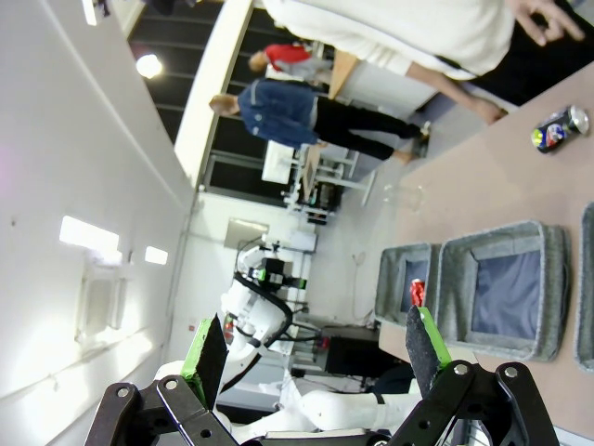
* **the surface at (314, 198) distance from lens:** 5.73 metres
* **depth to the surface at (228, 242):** 6.04 metres
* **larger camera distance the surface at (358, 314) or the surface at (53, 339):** the surface at (358, 314)
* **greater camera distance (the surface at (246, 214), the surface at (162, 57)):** the surface at (246, 214)
